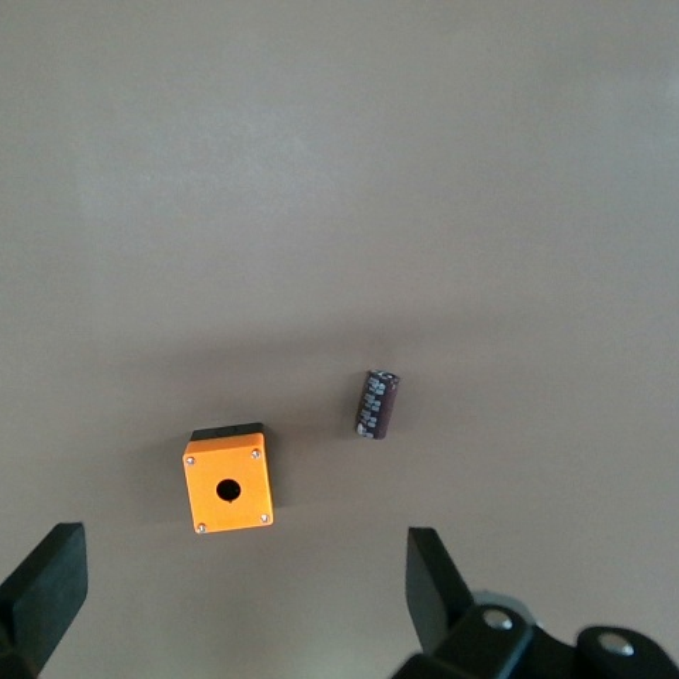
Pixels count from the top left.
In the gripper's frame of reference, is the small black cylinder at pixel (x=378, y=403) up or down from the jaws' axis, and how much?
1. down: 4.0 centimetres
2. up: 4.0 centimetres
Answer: 1. down: 4.0 centimetres
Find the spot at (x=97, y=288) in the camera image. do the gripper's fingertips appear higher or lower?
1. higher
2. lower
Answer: 2. lower
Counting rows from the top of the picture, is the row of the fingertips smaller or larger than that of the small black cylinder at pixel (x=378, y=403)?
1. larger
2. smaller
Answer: 1. larger
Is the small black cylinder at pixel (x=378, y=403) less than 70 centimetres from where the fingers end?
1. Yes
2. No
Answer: 1. Yes
